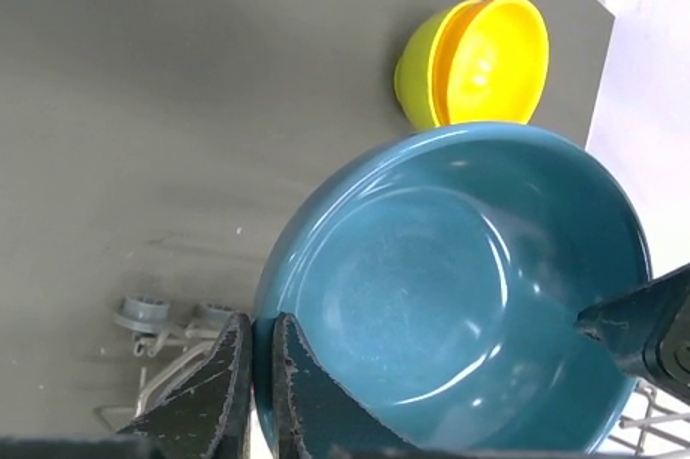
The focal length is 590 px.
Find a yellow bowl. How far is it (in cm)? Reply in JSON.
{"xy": [414, 78], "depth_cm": 43.0}
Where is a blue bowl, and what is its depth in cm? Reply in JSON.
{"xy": [437, 270], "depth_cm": 18.4}
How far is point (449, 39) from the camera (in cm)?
41.1
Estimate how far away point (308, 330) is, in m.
0.17
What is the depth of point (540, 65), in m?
0.45
